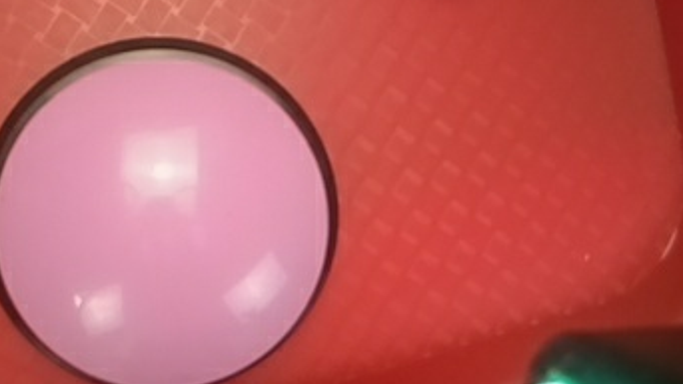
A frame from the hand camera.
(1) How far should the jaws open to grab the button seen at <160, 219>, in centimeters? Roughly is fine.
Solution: 7
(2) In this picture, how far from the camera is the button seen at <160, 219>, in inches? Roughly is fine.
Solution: 5
